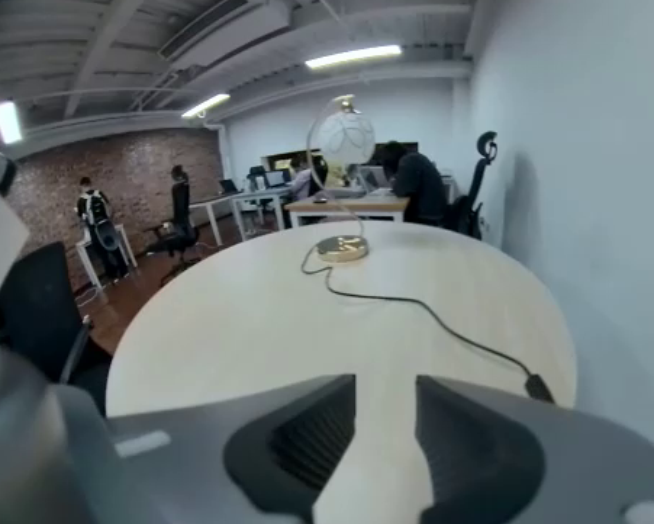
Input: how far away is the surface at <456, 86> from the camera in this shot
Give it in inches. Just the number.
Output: 98.4
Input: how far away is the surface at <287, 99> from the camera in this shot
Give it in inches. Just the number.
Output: 157.3
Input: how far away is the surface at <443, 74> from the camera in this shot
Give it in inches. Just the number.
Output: 96.0
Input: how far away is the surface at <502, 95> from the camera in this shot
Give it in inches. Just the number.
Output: 45.1
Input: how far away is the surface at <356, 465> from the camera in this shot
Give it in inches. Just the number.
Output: 6.3
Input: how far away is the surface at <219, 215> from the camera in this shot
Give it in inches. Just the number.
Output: 202.0
